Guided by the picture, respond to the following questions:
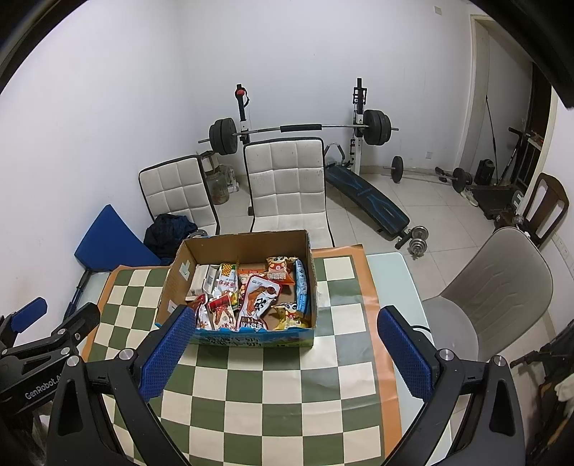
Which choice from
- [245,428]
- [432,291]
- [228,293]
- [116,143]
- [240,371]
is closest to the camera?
[245,428]

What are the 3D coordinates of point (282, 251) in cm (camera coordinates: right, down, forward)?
(-1.1, 2.1, 56.5)

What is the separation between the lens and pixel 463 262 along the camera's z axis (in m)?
1.31

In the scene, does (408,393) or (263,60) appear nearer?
(408,393)

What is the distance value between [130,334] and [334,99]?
7.123ft

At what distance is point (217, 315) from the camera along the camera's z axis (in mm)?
483

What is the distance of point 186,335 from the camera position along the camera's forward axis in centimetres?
9.6

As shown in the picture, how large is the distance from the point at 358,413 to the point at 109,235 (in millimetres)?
1061

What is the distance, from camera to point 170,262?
39.74 inches

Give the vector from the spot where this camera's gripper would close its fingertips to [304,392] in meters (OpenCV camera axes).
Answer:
(0.035, 0.263, 0.239)

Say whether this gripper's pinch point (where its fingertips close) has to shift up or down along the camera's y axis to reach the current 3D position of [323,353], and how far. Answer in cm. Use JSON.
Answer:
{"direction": "down", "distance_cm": 19.9}

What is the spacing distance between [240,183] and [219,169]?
0.40m

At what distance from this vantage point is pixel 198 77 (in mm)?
1449

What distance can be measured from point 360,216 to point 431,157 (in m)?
1.36

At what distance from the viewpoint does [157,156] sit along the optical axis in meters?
1.18

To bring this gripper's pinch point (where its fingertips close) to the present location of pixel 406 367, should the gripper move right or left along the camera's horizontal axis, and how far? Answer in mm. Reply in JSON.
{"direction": "right", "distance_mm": 51}

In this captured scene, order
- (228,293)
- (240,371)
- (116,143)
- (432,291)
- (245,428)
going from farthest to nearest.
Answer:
1. (432,291)
2. (116,143)
3. (228,293)
4. (240,371)
5. (245,428)

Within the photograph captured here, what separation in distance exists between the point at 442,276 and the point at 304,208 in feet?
3.58

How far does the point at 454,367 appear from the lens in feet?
0.18

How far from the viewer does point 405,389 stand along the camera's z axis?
0.34 metres

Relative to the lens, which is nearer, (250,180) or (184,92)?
(250,180)

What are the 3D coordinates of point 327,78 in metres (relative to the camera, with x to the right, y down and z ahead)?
(0.360, -1.458, 1.538)

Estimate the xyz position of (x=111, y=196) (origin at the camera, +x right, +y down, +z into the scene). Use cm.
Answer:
(-83.1, -21.9, 78.9)

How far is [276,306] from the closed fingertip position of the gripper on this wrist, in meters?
0.35

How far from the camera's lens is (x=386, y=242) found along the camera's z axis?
155.1 cm

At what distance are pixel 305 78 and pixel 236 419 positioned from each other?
2.19 meters

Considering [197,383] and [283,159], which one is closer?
[197,383]
